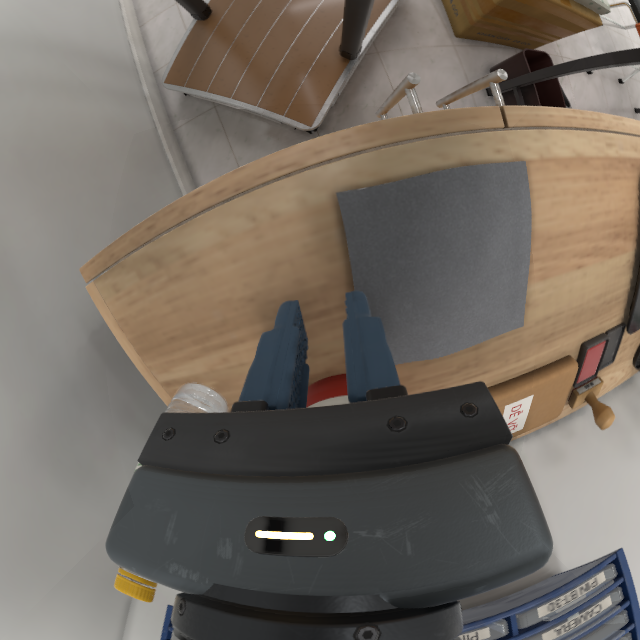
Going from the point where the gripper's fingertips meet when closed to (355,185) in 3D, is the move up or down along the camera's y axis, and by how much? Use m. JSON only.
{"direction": "up", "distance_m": 0.088}

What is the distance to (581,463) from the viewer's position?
231 mm

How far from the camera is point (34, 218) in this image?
0.276 metres

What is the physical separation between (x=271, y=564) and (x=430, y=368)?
238 mm

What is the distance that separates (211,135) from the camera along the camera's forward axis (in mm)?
775

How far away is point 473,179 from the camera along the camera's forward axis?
0.152 metres

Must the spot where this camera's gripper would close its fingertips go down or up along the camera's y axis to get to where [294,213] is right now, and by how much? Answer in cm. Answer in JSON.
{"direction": "up", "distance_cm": 7.1}

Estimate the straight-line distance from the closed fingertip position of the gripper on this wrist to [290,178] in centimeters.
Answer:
9.6

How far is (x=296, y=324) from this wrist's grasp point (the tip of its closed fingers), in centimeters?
2.7

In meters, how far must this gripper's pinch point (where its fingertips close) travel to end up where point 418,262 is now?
0.086

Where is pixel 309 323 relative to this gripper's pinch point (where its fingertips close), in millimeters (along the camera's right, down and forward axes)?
(-12, 4, 68)

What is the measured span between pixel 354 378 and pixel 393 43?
1.113m

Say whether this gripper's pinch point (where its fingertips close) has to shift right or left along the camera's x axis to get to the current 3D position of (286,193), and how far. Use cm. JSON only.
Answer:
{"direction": "left", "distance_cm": 2.6}

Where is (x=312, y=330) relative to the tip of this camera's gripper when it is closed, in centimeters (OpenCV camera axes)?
(-0.9, 1.0, 7.1)

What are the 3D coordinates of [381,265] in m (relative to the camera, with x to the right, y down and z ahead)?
(0.044, -0.039, 0.190)

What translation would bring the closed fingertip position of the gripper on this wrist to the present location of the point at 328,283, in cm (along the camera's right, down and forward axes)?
(0.3, -2.6, 5.0)

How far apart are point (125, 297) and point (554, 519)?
564mm

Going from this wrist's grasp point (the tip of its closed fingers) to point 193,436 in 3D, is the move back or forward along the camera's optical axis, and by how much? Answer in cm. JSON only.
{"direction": "back", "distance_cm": 9.0}

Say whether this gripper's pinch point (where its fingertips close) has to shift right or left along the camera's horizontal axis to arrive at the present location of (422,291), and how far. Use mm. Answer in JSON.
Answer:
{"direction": "right", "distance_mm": 75}

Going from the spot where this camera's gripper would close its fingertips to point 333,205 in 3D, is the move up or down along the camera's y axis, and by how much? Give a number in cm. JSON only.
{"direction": "up", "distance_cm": 7.6}
